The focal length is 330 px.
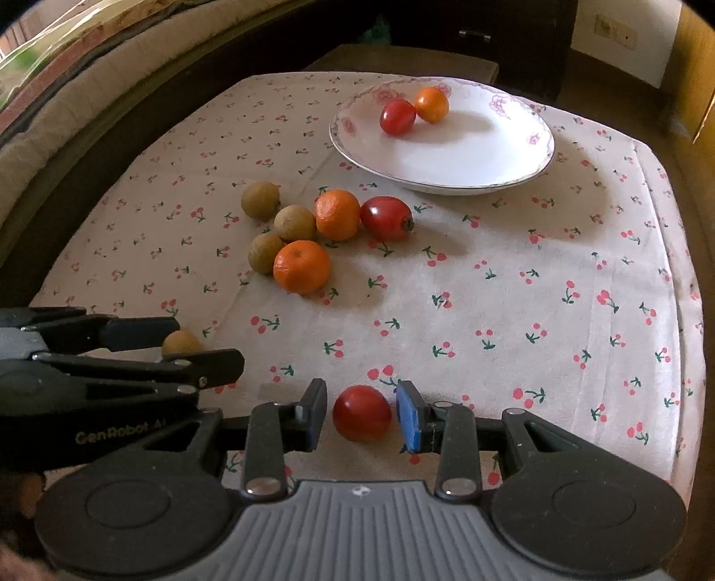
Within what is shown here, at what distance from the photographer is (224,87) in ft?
1.340

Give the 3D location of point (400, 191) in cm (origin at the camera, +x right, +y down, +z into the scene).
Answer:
(3.1, -9.0, 24.1)

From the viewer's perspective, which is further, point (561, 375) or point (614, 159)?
point (614, 159)

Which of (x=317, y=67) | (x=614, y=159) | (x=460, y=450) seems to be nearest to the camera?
(x=460, y=450)

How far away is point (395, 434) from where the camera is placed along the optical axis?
6.46 inches

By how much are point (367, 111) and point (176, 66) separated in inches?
12.74

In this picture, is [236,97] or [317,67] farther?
[317,67]

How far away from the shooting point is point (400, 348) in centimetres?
18.6

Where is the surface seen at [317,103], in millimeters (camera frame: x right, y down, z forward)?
(-50, -242, 333)

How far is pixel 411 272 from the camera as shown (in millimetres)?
208

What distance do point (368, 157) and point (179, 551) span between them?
26.9cm

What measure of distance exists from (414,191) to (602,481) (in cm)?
22.8

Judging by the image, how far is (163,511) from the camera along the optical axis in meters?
0.043

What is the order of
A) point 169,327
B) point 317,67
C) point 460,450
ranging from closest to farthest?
point 460,450, point 169,327, point 317,67

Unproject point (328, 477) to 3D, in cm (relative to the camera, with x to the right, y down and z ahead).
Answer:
(-1.6, 8.6, 15.7)

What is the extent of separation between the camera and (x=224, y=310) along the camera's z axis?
21.1cm

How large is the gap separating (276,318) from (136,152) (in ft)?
1.121

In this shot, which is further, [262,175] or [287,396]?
[262,175]

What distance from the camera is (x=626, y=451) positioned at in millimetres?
135

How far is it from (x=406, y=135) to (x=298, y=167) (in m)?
0.101

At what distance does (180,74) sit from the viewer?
33.6 cm

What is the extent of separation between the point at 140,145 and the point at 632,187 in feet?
1.855

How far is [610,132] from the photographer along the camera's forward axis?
0.844ft
